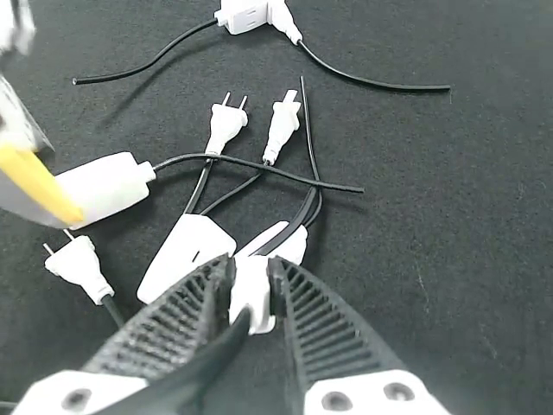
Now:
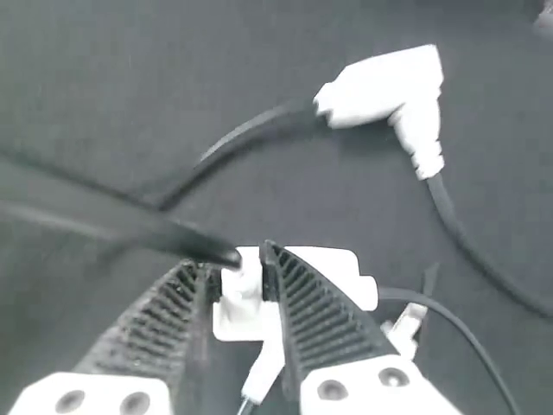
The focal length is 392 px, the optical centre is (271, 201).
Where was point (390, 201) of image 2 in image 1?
[279, 60]
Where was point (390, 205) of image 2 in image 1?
[280, 62]
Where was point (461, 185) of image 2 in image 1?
[323, 41]
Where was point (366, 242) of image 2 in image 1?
[269, 84]
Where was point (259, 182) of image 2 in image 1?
[193, 73]
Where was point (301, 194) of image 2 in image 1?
[222, 72]
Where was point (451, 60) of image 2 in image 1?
out of view
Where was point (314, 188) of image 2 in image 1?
[229, 67]
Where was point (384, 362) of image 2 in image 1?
on the gripper
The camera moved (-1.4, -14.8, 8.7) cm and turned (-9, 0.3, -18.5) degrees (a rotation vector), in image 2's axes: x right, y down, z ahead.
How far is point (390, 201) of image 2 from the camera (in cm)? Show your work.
Match in image 1: (279, 60)
Lens distortion: small
With the camera's turn undone = (279, 60) rotated by (9, -0.3, 18.5) degrees = (335, -3)
Parallax in y = -3 - 201 = -204 px
Pixels from centre = -3 - 201 = -204 px
Depth = (focal length * move down - pixels from centre * move ahead) / parallax = (392 * (-14.8) - (-204) * 8.7) / (-204) = (-5801.6 - (-1774.8)) / (-204) = -4026.8 / (-204) = 19.7 cm
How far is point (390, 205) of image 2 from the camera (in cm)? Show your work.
Match in image 1: (280, 62)
Lens distortion: small
With the camera's turn undone = (280, 62) rotated by (9, -0.3, 18.5) degrees = (336, 0)
Parallax in y = 0 - 205 = -205 px
Pixels from centre = 0 - 201 = -201 px
Depth = (focal length * move down - pixels from centre * move ahead) / parallax = (392 * (-14.8) - (-201) * 8.7) / (-205) = (-5801.6 - (-1748.7)) / (-205) = -4052.9 / (-205) = 19.8 cm
